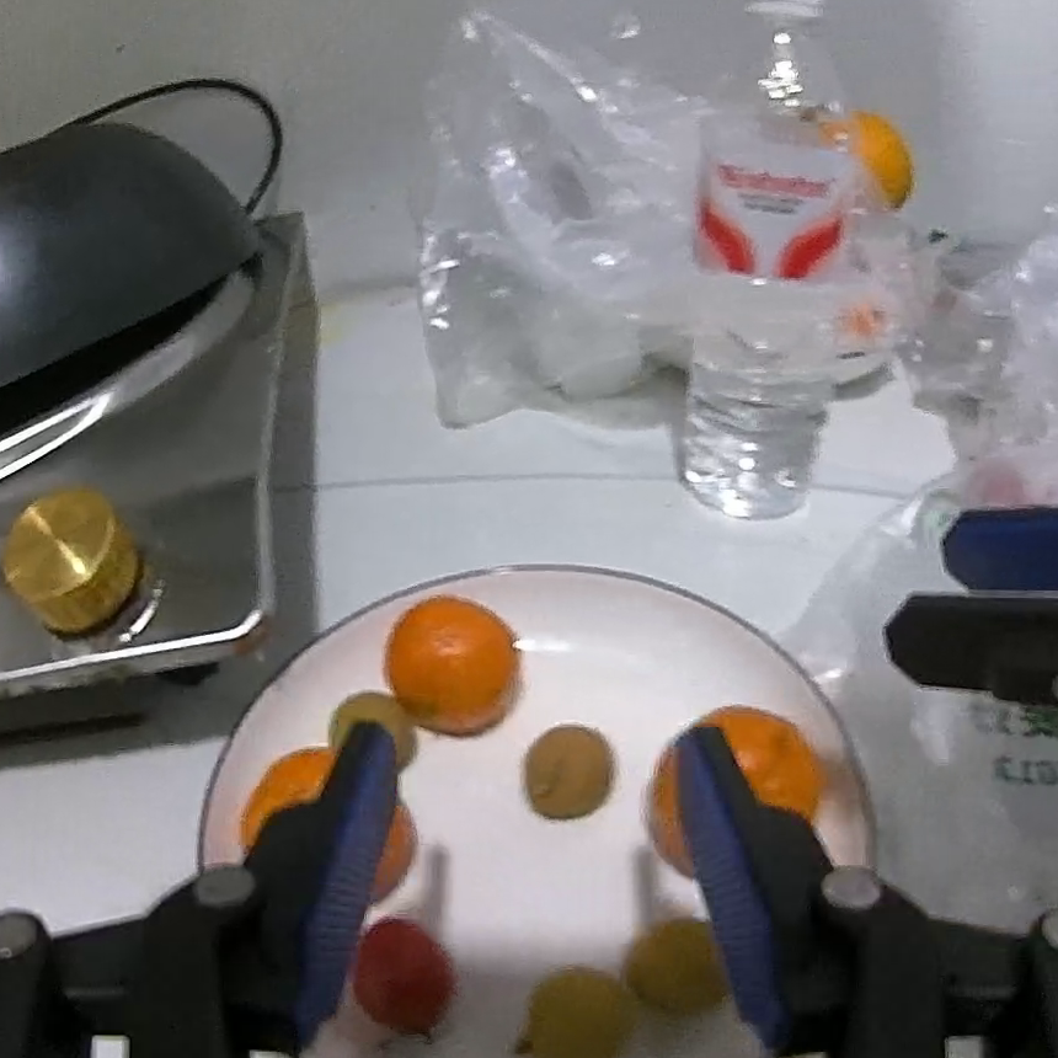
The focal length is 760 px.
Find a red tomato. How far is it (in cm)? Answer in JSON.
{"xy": [401, 981], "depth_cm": 14.9}
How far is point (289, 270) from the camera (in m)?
0.39
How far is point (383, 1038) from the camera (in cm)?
14.7
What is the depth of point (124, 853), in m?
0.20
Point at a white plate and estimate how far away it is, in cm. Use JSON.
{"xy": [518, 892], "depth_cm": 18.9}
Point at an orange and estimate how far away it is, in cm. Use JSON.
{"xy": [449, 653], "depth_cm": 21.1}
